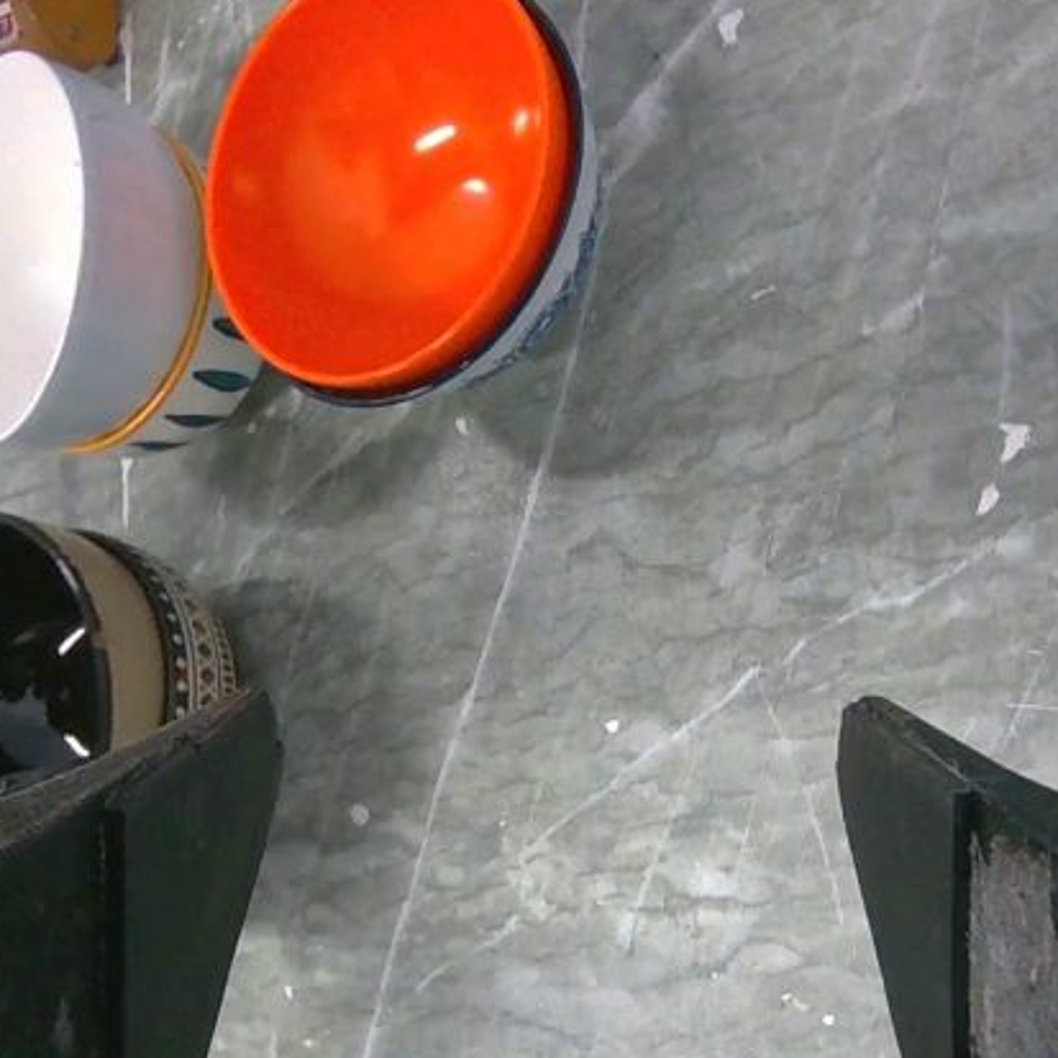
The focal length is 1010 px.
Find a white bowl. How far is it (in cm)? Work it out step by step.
Location: (60, 249)
Opposite edges: (53, 447), (67, 71)
Span in pixels = sqrt((67 - 53)^2 + (447 - 71)^2) = 376 px
True span ≈ 10.7 cm
Depth = focal length * true span / span in pixels = 1010 * 10.7 / 376 = 28.7 cm
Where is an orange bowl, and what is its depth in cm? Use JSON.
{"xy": [390, 147], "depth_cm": 28.4}
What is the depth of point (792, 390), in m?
0.27
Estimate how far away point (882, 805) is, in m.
0.13
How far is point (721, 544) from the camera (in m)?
0.28
